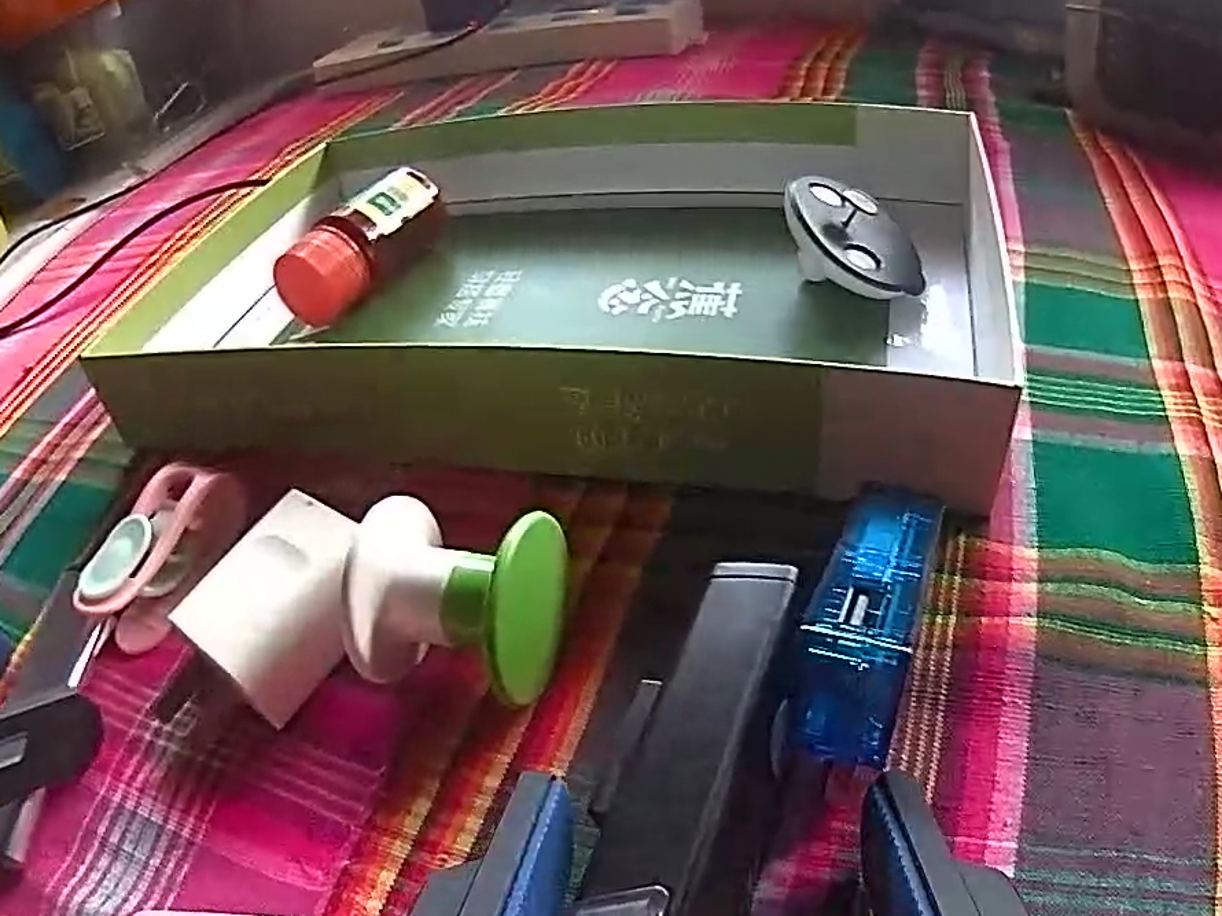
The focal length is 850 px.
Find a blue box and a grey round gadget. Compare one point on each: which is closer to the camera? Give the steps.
Blue box: at (867, 625), depth ≈ 12.0 cm
Grey round gadget: at (853, 241), depth ≈ 21.4 cm
Comparison: 12.0 < 21.4
Answer: blue box
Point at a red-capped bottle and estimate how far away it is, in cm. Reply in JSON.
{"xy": [352, 247], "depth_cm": 22.3}
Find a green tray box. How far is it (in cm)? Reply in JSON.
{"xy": [578, 412], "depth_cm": 16.8}
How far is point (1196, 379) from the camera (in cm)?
19.6
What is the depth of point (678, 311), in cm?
22.2
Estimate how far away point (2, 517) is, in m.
0.20
